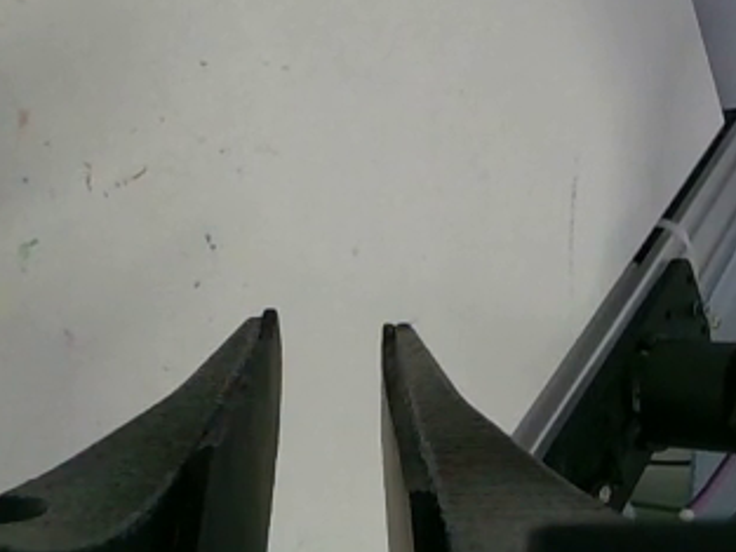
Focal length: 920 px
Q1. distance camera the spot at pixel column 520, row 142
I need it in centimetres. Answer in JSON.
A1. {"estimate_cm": 47.7}

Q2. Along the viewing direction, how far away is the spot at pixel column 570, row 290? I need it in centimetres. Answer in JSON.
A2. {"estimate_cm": 51.1}

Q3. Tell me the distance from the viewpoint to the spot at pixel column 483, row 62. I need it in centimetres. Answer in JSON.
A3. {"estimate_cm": 45.4}

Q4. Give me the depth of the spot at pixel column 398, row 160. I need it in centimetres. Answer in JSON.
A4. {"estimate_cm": 40.4}

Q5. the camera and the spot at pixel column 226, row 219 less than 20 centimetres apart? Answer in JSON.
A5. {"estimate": false}

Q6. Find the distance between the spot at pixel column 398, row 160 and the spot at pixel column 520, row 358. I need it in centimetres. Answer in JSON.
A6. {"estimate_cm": 13.2}

